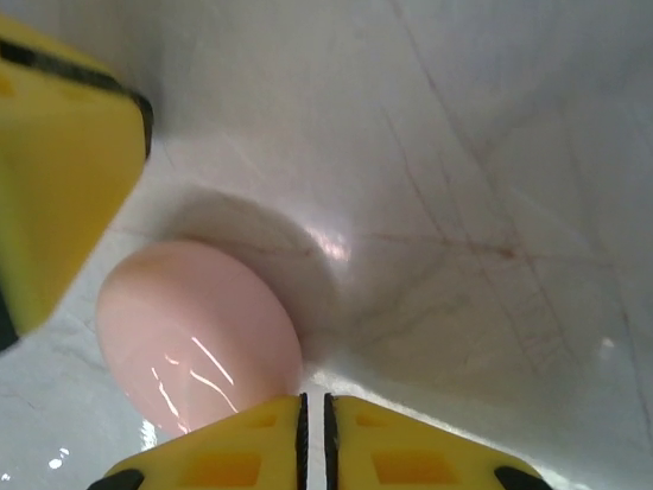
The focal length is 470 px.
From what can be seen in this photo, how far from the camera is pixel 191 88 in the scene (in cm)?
8.6

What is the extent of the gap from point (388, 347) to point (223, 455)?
3.8 centimetres

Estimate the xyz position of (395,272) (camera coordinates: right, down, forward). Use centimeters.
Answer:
(1.2, 0.5, 8.5)

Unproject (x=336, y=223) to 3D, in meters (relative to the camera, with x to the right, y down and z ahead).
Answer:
(0.002, -0.004, 0.085)

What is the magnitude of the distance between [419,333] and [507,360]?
0.051ft

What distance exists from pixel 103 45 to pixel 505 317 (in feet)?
0.300

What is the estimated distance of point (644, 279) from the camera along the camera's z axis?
6.8 centimetres

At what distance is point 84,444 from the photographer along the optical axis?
176mm

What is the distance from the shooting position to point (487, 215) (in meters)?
0.073

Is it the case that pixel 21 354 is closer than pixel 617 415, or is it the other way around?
pixel 617 415

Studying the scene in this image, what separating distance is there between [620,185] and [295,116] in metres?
0.050

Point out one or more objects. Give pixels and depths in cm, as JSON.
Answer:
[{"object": "pink case", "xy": [200, 331], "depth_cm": 8.8}]

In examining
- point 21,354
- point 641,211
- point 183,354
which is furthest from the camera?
point 21,354

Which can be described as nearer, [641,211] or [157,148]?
[641,211]

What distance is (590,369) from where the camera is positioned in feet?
0.252

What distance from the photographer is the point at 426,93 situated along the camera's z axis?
2.73 inches

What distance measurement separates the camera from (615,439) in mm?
80

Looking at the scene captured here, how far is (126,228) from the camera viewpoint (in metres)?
0.111
